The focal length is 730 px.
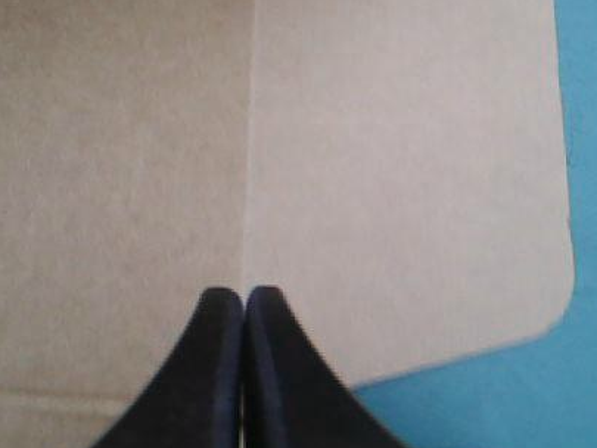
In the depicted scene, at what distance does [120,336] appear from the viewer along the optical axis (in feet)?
0.728

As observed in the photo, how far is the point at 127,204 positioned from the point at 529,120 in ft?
0.431

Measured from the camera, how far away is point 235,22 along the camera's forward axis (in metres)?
0.243

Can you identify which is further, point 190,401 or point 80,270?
point 80,270

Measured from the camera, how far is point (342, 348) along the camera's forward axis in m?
0.224

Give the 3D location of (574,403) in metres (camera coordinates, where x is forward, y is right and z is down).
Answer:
(0.225, 0.078, 0.050)

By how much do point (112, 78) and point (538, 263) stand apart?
0.147 m

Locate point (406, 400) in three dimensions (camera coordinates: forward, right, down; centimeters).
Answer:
(22.3, 3.1, 5.0)

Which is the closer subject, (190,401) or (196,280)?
(190,401)

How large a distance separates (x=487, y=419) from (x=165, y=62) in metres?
0.148

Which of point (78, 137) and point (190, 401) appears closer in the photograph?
point (190, 401)

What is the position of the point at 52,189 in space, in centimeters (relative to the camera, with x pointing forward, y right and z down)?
(22.9, -7.9, -1.1)

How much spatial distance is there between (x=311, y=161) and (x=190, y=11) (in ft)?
0.222

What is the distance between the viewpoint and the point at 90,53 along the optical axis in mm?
238

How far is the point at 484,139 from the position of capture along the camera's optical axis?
23.8 cm

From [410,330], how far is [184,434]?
0.507 feet

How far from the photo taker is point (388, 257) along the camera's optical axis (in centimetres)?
23.0

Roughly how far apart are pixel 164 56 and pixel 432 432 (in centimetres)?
14.3

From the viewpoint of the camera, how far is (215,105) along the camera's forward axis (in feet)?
0.777

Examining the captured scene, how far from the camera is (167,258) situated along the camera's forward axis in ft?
0.744

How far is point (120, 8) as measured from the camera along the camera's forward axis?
242mm
